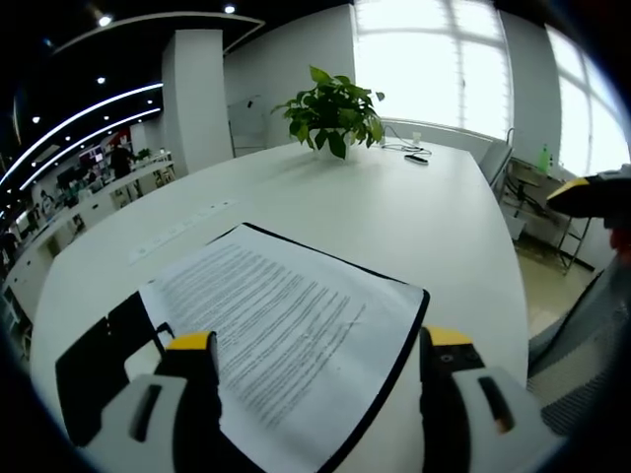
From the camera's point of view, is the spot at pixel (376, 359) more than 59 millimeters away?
Yes
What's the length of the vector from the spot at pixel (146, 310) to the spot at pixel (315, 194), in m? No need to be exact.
distance from the spot at pixel (146, 310) to the spot at pixel (315, 194) is roughly 0.39 meters
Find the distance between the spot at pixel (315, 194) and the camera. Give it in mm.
The estimated depth of the spot at pixel (315, 194) from the camera is 460 millimeters.
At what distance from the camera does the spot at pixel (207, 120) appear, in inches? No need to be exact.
Relative to the camera, the spot at pixel (207, 120) sits at a depth of 83 inches.
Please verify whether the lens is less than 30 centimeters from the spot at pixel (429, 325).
Yes
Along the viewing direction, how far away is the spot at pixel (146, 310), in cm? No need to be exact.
Looking through the camera, the spot at pixel (146, 310) is about 18 centimeters away.
